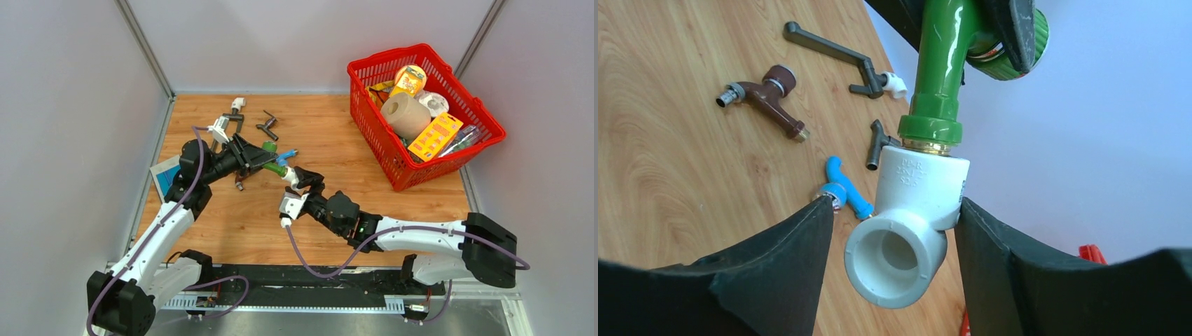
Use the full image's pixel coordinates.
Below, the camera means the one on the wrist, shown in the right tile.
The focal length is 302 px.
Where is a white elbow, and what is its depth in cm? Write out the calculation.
Position in the image: (913, 210)
Opposite edges: (877, 304), (929, 154)
Span in pixels = √((929 - 877)² + (304 - 154)²) = 159 px
True span ≈ 5.9 cm
Distance from the camera = focal length × true span / span in pixels = 302 × 5.9 / 159 = 11.2 cm
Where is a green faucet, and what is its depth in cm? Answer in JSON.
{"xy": [941, 63], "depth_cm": 11.5}
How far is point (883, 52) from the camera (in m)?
0.731
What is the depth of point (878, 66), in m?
0.676
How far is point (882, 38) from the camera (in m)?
0.757
